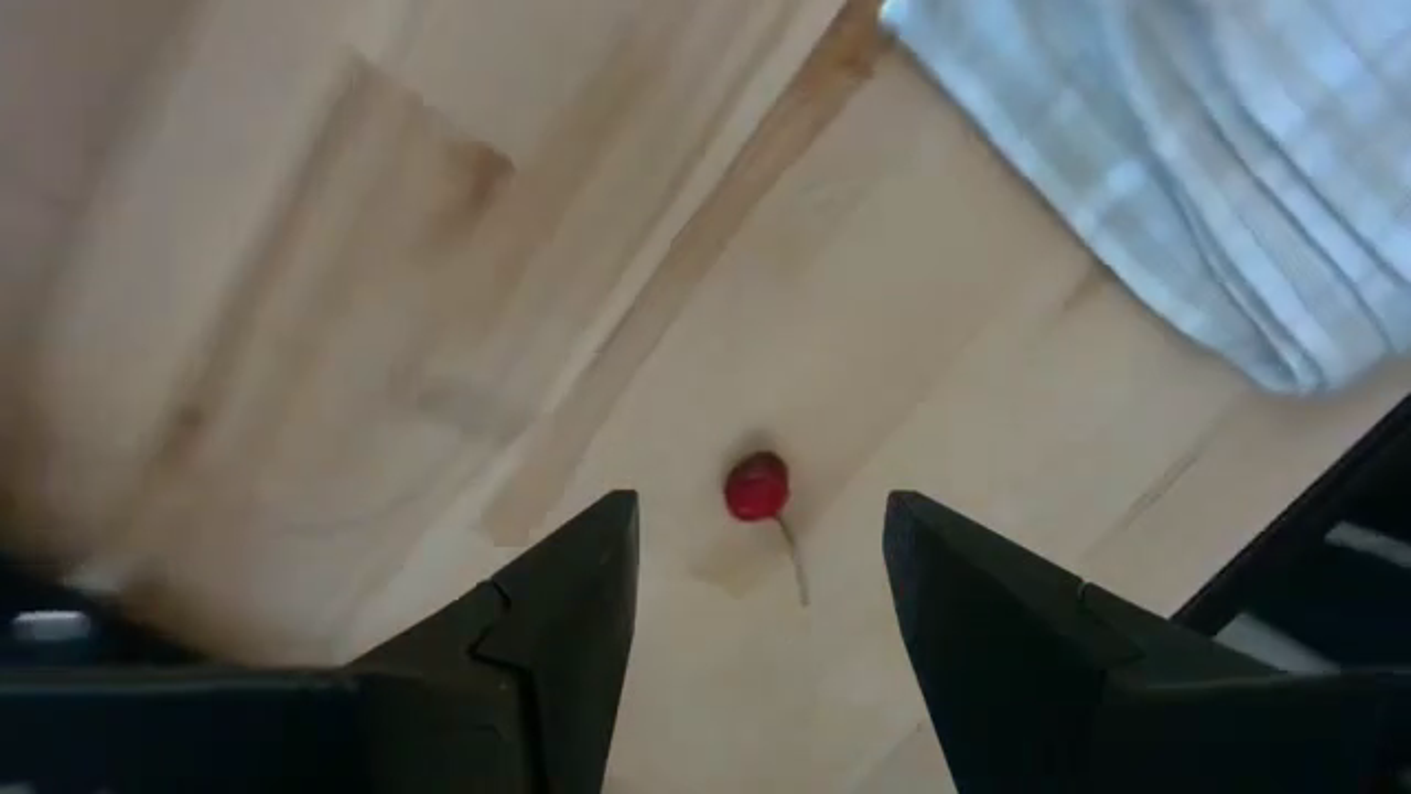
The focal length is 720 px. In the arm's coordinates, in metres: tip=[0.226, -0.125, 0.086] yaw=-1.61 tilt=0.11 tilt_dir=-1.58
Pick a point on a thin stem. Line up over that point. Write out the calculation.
Thin stem: pixel (796, 563)
Spot straight below the gripper: (704, 343)
Offset right in the image ≈ 0.032 m
Offset up in the image ≈ -0.080 m
Image right, in the arm's axes = (cos(yaw), sin(yaw)) = (cos(-1.61), sin(-1.61)) = (-0.039, -0.999)
Image up, in the arm's axes = (-sin(yaw), cos(yaw)) = (0.999, -0.039)
Move = offset right × image right + offset up × image up = 0.032 × (-0.039, -0.999) + (-0.080) × (0.999, -0.039) = (-0.081, -0.029) m
Target = tip + move = (0.226, -0.125) + (-0.081, -0.029) = (0.145, -0.154) m
Distance to move = √((-0.081)² + (-0.029)²) = 0.086 m
Lined up already (within 0.02 m)? 0.086 ≥ 0.02, so no
